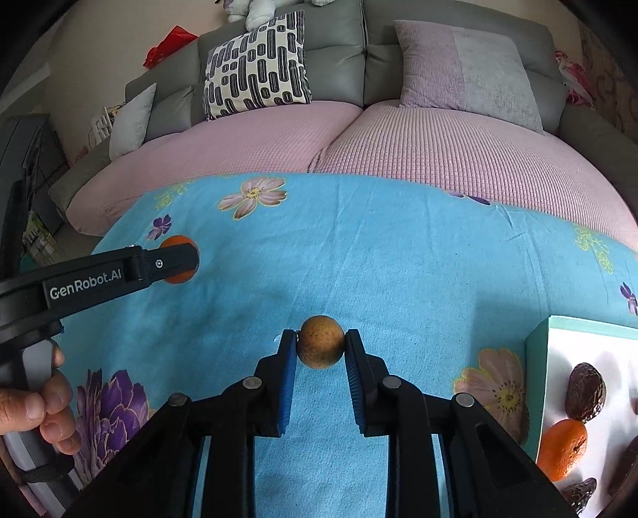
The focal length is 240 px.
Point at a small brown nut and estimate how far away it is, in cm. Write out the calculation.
Location: (322, 338)
Opposite edges: (318, 369), (323, 315)
Apparent span = sqrt((323 - 318)^2 + (369 - 315)^2) = 54 px
Actual span: about 2.6 cm
Distance from the camera = focal length * actual span / apparent span = 240 * 2.6 / 54 = 11.6 cm
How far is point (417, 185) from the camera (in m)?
0.237
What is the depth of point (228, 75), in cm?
54.1
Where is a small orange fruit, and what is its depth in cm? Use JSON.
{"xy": [184, 277], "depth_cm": 15.5}
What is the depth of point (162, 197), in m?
0.322
